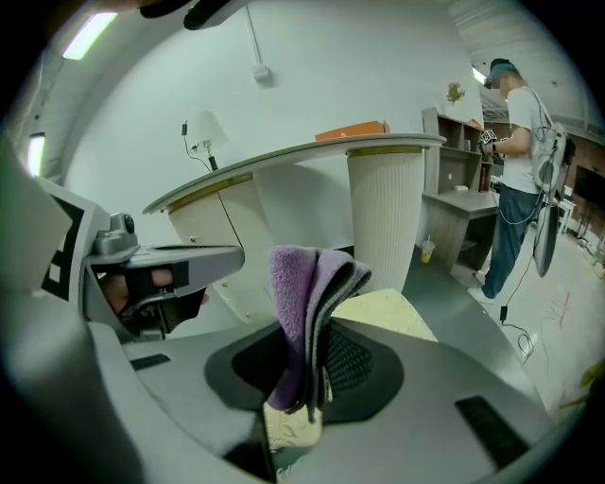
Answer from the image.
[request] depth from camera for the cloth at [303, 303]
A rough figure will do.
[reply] The distance between the lens and the cloth at [303, 303] is 8 centimeters.
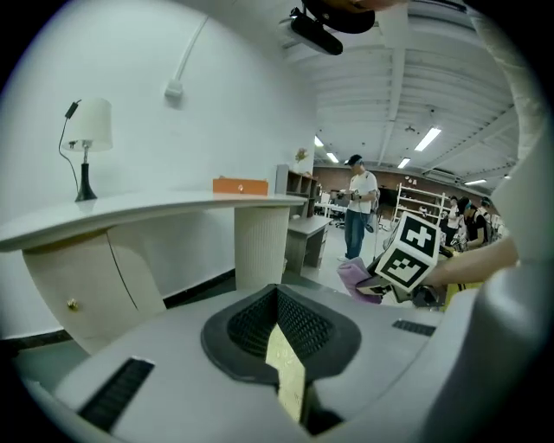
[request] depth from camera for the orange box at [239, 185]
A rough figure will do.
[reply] The distance between the lens and the orange box at [239, 185] is 53 centimeters.
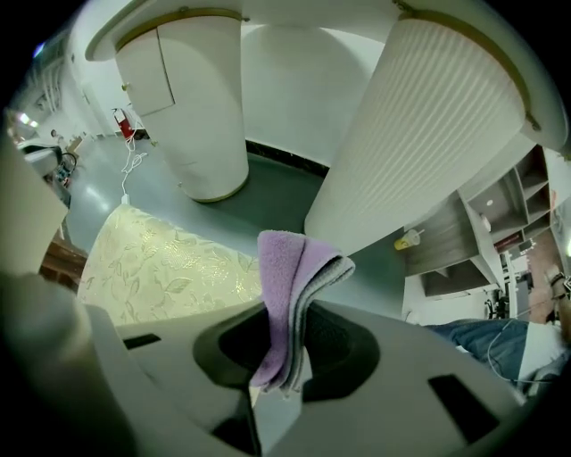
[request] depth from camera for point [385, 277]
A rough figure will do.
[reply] The distance between the lens and point [385, 277] is 60 centimeters.
